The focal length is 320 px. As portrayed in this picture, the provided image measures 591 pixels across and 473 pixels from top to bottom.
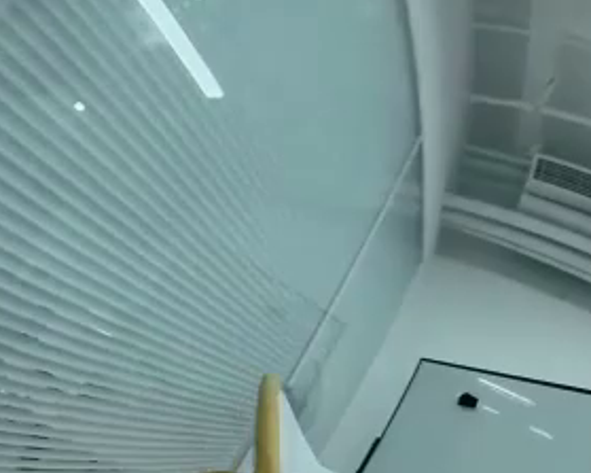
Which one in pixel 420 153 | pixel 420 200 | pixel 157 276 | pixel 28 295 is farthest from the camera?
pixel 420 200

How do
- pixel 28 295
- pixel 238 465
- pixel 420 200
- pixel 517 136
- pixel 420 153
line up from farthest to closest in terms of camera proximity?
pixel 517 136, pixel 420 200, pixel 420 153, pixel 238 465, pixel 28 295

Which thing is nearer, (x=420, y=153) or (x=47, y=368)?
(x=47, y=368)

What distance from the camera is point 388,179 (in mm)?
1300

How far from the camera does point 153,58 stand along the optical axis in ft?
1.389

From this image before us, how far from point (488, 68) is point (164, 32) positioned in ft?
7.647

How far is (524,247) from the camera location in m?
2.099

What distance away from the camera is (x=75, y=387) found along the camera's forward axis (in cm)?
39.7

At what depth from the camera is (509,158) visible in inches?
87.47

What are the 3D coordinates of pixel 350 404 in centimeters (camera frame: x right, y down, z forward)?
(40.6, 112.7, 198.3)

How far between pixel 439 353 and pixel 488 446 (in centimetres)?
98.2

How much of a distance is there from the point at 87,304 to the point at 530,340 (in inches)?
104.78

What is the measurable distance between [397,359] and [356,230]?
1.386 meters

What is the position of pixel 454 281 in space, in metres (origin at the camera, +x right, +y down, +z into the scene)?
(1.248, 0.302, 2.408)

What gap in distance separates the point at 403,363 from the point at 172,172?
2108mm

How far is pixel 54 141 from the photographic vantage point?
0.337 m

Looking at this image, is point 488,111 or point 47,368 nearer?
point 47,368

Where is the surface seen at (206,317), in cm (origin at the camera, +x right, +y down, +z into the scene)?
(-18.4, 16.3, 62.9)

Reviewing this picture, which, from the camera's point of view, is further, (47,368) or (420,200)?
(420,200)

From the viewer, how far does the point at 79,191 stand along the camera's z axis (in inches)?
14.79

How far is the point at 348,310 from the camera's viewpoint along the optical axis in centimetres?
131.8

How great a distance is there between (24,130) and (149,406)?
1.740 ft

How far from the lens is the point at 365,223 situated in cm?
122.2
